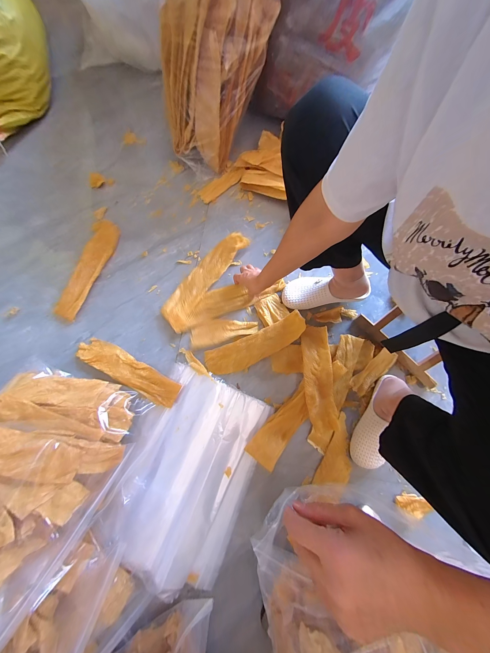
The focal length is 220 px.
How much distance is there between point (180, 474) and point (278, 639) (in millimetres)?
317

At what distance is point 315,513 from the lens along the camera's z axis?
22.8 centimetres

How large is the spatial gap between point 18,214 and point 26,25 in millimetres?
593

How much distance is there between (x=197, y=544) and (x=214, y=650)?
0.195 metres

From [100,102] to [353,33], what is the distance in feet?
2.771

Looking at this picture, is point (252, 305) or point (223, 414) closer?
point (223, 414)

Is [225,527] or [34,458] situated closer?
[34,458]

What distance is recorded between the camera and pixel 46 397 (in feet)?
1.816

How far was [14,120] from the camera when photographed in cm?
76.3

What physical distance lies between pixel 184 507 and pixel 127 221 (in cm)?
82.6

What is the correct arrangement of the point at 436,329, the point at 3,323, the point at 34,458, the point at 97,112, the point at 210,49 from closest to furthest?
the point at 436,329, the point at 34,458, the point at 210,49, the point at 3,323, the point at 97,112

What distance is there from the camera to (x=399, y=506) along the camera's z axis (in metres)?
0.541

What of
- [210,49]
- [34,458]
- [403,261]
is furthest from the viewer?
[210,49]

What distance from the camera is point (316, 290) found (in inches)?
24.11

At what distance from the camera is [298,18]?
0.531 metres

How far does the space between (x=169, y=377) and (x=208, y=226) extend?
1.578 feet

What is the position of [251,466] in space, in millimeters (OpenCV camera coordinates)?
(16, 355, 570)

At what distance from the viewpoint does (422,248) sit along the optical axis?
230 millimetres

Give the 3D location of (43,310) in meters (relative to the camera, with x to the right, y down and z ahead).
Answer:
(-0.599, -0.046, 0.667)

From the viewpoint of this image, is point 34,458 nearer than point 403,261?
No

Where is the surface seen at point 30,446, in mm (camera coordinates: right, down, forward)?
(-446, 250, 467)

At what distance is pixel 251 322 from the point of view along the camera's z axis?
65.2cm

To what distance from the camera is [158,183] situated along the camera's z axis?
2.461ft
